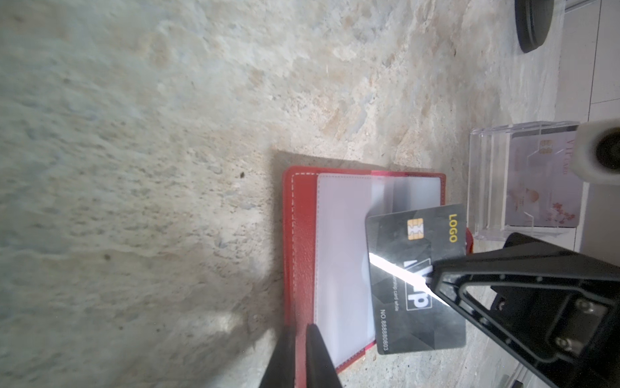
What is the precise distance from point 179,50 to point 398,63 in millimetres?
129

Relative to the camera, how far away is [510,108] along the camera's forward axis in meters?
0.312

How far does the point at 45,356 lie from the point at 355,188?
4.96 inches

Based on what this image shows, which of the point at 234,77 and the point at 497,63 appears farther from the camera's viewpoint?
the point at 497,63

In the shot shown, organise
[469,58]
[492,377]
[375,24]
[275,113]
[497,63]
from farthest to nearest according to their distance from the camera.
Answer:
[492,377]
[497,63]
[469,58]
[375,24]
[275,113]

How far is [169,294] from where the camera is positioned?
7.2 cm

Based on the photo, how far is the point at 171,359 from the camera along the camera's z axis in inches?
2.84

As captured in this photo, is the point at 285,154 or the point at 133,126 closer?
the point at 133,126

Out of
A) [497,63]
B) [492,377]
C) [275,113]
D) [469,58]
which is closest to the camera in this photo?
[275,113]

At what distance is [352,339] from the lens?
0.129 meters

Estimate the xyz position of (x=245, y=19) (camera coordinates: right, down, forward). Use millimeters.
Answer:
(-24, -61, 86)

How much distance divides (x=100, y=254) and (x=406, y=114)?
172 millimetres

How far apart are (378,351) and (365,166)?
11.0 centimetres

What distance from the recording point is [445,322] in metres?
0.140

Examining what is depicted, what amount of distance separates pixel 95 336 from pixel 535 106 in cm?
58.5

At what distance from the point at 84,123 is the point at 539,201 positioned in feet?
1.098

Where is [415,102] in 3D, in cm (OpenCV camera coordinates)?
(7.4, -6.0, 16.5)

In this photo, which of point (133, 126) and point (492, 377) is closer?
point (133, 126)

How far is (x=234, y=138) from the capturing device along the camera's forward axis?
8.4 cm

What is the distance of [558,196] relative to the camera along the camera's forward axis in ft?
0.735

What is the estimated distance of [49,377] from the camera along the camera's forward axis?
0.178 ft

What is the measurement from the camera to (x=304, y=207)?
0.102 metres

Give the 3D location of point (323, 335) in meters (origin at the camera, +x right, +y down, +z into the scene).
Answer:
(0.007, 0.070, 0.114)
